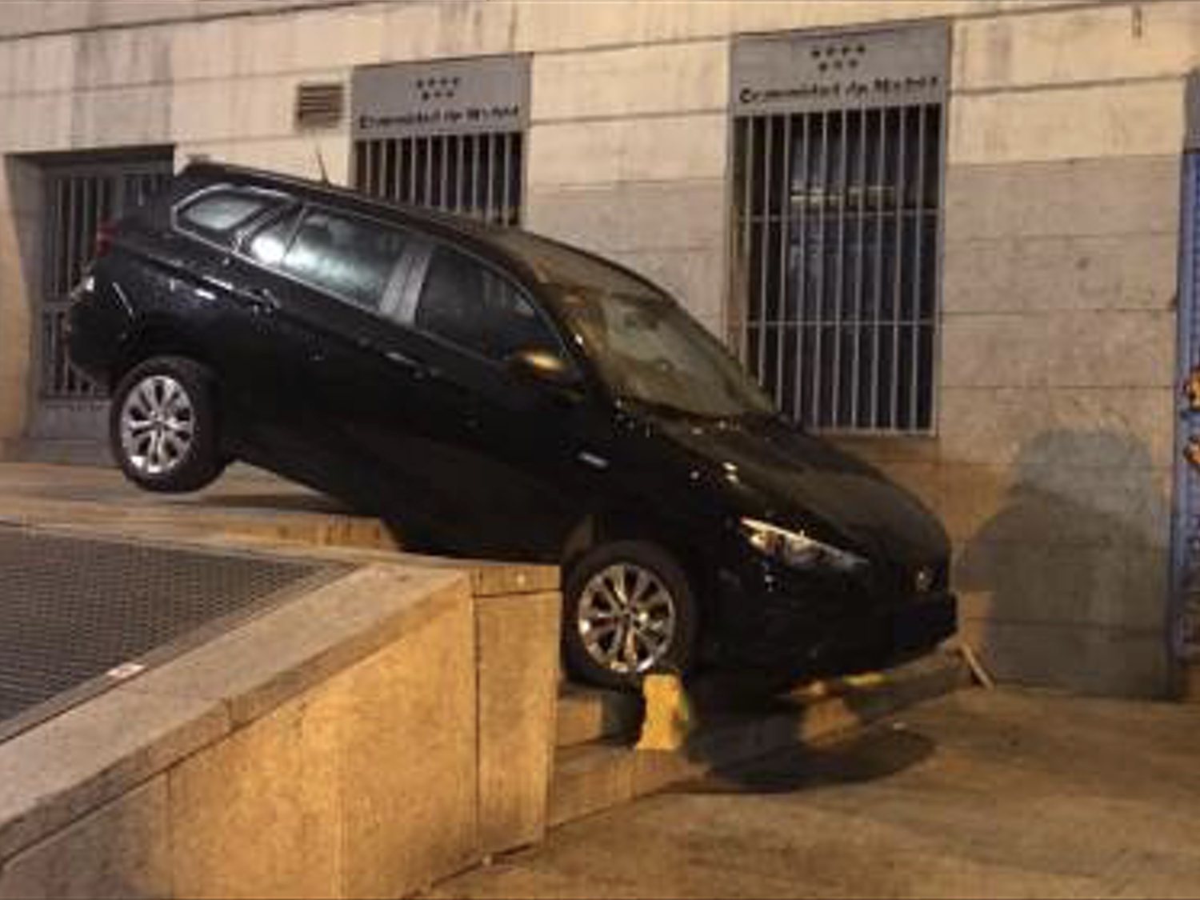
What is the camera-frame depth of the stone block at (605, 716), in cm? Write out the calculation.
Opposite edges: (556, 716), (643, 716)
Real span across the view ≈ 35.4 cm
Apparent span = 643 − 556 = 87 px
Focal length ≈ 1860 px
Depth = focal length × real span / apparent span = 1860 × 35.4 / 87 = 756.8 cm
